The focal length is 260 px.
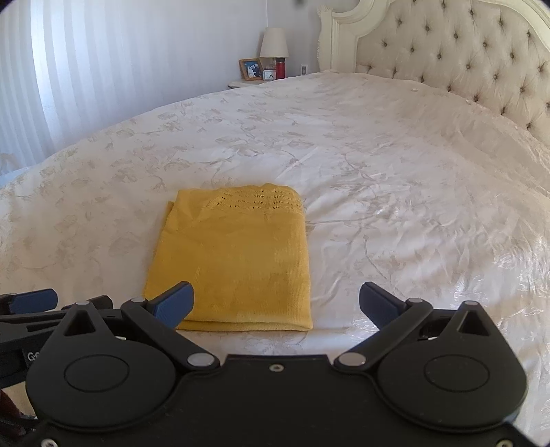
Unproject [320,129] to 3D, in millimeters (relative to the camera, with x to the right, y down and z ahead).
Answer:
(114, -263, 659)

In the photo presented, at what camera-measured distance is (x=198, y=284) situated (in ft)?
0.94

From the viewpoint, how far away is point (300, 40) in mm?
1421

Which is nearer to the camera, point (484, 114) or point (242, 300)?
point (242, 300)

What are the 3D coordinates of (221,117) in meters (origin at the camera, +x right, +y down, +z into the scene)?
(-0.175, -0.335, 0.728)

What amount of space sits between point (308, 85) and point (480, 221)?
3.058 feet

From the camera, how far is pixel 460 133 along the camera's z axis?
27.42 inches

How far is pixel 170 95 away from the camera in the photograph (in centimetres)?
134.2

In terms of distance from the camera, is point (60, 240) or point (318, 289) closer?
point (318, 289)

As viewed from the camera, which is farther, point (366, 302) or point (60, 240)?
point (60, 240)

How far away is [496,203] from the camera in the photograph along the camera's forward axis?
424mm

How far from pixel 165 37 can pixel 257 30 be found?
715mm

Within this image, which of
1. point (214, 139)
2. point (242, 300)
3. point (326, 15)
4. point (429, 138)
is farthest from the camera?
point (326, 15)

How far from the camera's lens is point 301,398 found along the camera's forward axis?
0.146 feet

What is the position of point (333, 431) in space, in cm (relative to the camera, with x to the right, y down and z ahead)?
(1.0, 3.8, 3.5)

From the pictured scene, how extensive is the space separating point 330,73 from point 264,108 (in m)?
0.68

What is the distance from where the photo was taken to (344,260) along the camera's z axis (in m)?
0.32

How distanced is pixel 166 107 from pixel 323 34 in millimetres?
1109

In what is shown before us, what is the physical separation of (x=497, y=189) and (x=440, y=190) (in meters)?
0.21

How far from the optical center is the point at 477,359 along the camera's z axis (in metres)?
0.04

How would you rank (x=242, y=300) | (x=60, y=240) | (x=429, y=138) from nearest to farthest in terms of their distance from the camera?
(x=242, y=300)
(x=60, y=240)
(x=429, y=138)

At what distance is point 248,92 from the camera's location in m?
0.90

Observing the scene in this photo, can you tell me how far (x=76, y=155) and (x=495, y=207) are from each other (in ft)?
3.52
